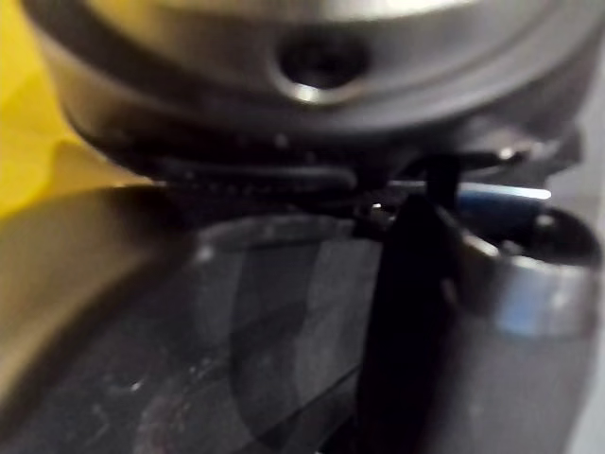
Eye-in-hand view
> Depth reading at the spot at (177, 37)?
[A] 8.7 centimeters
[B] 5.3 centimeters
B
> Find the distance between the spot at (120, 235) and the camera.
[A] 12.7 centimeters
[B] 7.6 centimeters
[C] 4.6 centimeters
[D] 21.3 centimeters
B
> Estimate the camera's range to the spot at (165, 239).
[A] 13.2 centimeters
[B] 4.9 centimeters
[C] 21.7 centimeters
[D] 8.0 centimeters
D
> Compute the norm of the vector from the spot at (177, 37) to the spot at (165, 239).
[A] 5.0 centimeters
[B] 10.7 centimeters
A
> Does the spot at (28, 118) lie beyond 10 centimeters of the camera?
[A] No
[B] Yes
A
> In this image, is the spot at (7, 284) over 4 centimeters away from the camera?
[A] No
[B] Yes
B
